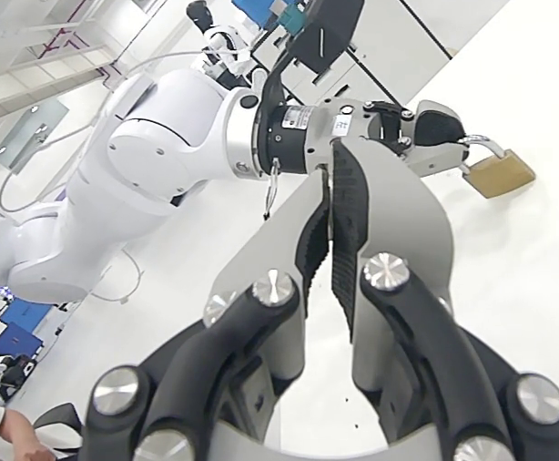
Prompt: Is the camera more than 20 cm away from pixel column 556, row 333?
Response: yes

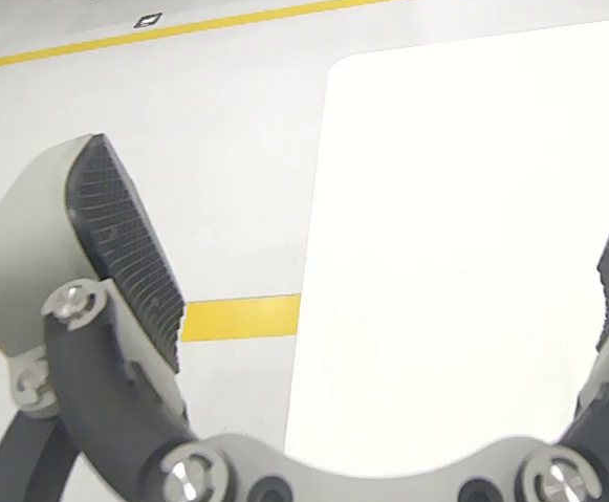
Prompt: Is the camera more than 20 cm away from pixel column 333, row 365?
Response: yes

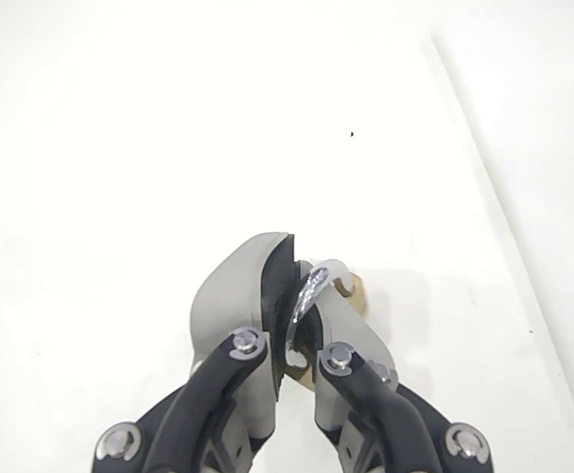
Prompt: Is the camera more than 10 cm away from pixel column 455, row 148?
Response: yes

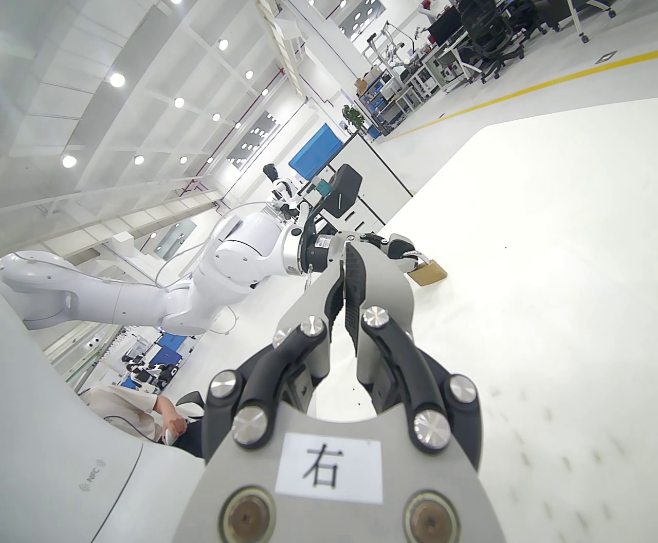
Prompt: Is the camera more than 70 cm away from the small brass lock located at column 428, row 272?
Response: no

